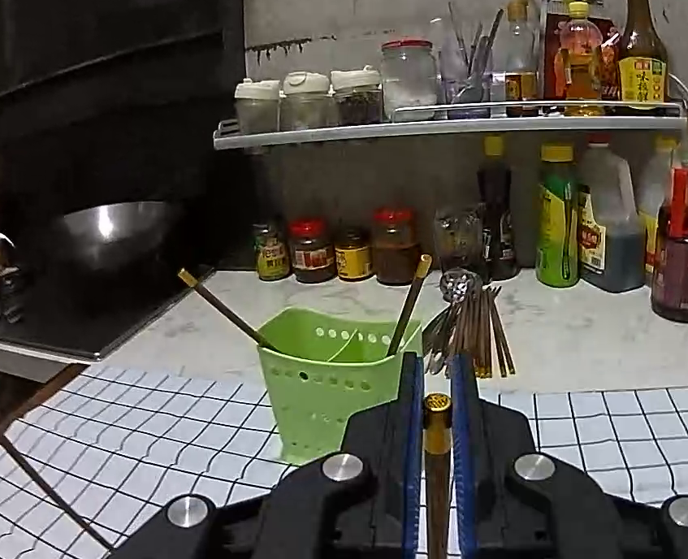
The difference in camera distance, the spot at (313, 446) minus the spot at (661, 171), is -9.3 inches.
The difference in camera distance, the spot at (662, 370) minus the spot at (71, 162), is -22.1 inches.
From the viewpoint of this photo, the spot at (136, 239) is 34.2 inches away.
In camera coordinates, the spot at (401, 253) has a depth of 34.8 inches.
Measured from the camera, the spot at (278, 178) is 38.6 inches away.
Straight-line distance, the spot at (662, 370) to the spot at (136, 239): 34.1 inches.
